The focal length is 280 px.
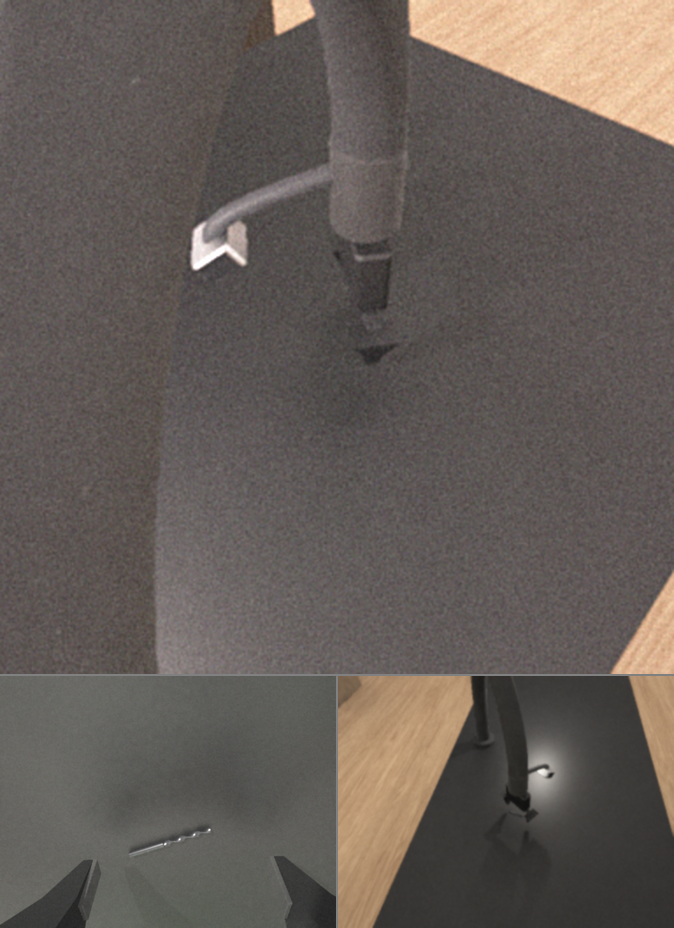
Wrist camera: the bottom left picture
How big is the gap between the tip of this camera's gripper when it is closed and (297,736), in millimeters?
79

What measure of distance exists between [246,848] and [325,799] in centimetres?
4.7

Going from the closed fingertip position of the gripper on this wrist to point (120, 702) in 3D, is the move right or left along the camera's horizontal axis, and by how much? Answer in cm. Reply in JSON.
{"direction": "left", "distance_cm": 2.7}

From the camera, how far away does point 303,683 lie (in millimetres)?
107

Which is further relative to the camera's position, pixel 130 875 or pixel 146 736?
pixel 130 875

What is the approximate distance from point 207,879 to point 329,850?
0.07 meters

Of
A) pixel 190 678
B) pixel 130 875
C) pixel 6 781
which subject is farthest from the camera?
pixel 130 875

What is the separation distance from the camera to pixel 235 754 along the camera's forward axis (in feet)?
0.41

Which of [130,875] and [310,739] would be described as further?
[130,875]

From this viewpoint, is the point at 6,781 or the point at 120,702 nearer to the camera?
the point at 120,702

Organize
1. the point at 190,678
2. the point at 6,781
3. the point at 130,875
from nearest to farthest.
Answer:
the point at 190,678
the point at 6,781
the point at 130,875

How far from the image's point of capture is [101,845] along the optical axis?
0.518 feet

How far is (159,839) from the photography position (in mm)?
154

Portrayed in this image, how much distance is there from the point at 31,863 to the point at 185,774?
0.11 meters

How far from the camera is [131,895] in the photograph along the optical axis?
0.18 meters

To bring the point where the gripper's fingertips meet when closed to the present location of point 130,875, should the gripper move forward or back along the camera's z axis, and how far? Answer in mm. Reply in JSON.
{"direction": "forward", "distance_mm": 33}

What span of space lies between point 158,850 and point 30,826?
72 millimetres

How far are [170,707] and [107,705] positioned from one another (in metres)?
0.03

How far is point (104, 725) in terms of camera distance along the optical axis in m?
0.12

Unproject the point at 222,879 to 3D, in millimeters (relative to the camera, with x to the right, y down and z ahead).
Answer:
(33, 48, 169)

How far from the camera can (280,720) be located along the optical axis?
0.378ft

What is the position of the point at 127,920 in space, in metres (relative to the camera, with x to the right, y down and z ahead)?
(-0.029, 0.084, 0.196)

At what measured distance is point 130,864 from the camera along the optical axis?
165 mm

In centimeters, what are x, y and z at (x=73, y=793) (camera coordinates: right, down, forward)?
(-4.8, -0.4, 13.9)

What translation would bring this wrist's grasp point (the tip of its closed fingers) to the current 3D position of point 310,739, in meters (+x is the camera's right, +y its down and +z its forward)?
(0.055, -0.058, -0.018)

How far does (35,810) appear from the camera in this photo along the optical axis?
0.15 metres

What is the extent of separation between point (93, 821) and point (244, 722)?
0.09m
